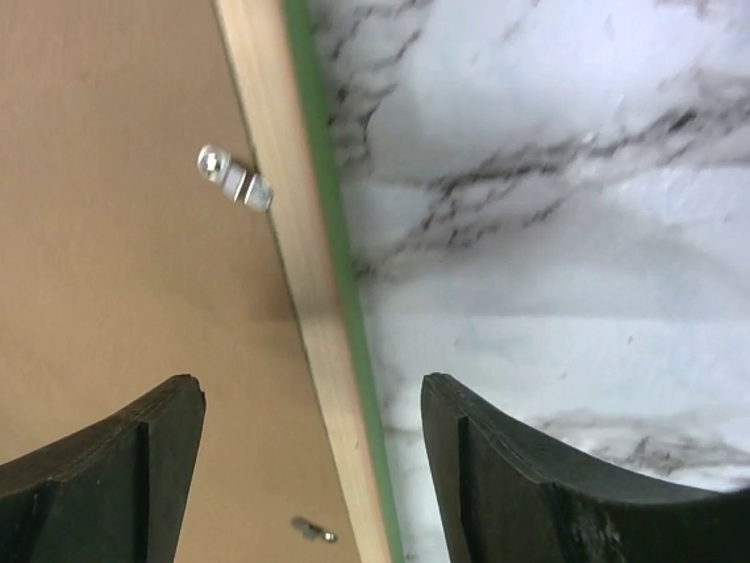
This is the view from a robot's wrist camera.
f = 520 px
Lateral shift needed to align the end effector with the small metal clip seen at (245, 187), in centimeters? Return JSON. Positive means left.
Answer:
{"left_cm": 1.8}
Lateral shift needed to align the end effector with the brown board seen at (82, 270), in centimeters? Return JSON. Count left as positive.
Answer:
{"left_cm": 8.3}
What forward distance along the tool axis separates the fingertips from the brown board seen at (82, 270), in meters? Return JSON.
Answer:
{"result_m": 0.051}
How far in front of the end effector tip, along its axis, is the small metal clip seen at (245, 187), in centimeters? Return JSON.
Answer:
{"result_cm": 3.9}
